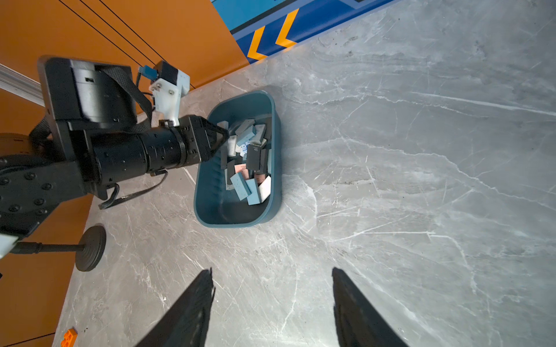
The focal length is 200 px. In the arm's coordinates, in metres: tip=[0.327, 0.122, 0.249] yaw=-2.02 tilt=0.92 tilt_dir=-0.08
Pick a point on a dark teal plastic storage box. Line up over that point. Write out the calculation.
Dark teal plastic storage box: at (221, 211)
Going straight down, the gripper lands at: (339, 261)
Error right in the picture ≈ -0.223 m
Error up in the picture ≈ 0.082 m
Picture right, in the arm's axes = (cos(yaw), sin(yaw)) = (cos(-2.02), sin(-2.02)) = (-0.434, -0.901)
Picture up, in the arm's axes = (-sin(yaw), cos(yaw)) = (0.901, -0.434)
Move = error right * picture right + error up * picture up = -0.223 * (-0.434, -0.901) + 0.082 * (0.901, -0.434) = (0.171, 0.165) m
New position = tip + move = (0.327, 0.122) + (0.171, 0.165) = (0.498, 0.287) m
Distance to move = sqrt(0.171^2 + 0.165^2) = 0.238 m
Lined up to begin with (within 0.02 m)? 0.238 >= 0.02, so no
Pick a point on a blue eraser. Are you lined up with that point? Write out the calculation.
Blue eraser: at (242, 189)
Going straight down, the gripper lands at: (339, 261)
Error right in the picture ≈ -0.150 m
Error up in the picture ≈ 0.109 m
Picture right, in the arm's axes = (cos(yaw), sin(yaw)) = (cos(-2.02), sin(-2.02)) = (-0.434, -0.901)
Picture up, in the arm's axes = (-sin(yaw), cos(yaw)) = (0.901, -0.434)
Move = error right * picture right + error up * picture up = -0.150 * (-0.434, -0.901) + 0.109 * (0.901, -0.434) = (0.163, 0.088) m
New position = tip + move = (0.327, 0.122) + (0.163, 0.088) = (0.490, 0.210) m
Distance to move = sqrt(0.163^2 + 0.088^2) = 0.185 m
Lined up (within 0.02 m)? 0.185 >= 0.02, so no
